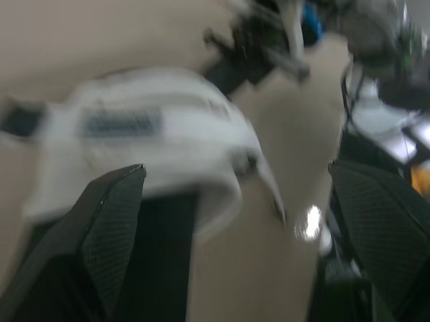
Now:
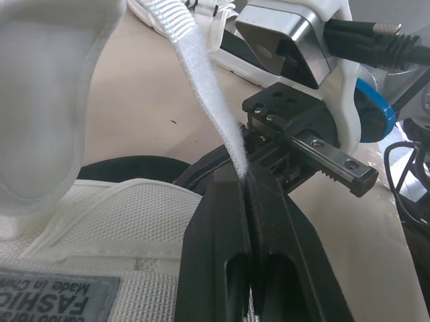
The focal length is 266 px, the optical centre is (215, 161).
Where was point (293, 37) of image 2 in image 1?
out of view
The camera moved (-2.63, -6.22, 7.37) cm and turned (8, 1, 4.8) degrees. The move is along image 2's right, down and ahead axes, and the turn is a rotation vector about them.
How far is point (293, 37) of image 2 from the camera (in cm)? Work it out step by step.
Match in image 1: out of view, so can't triangulate
Estimated depth ≈ 9.4 cm
